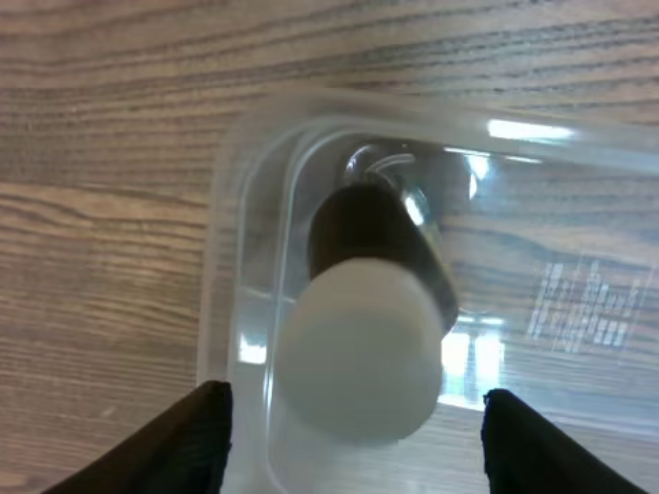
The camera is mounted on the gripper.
Between point <527, 212> and point <102, 317>, what's closest to the camera?
Answer: point <527, 212>
Could you estimate how far point <159, 262> is from the camera in centimeters?
Answer: 20.4
What's the distance between point <276, 106> and point <159, 262> in centimeters?
Answer: 8.7
Tell me if point <282, 104> is nearer to the camera than 12 centimetres. Yes or no?
Answer: No.
Distance of point <55, 146> from the lens in centimeters?
Answer: 19.6
Estimate the distance from the camera to point <276, 106>. I need it in centimeters.
Answer: 17.7
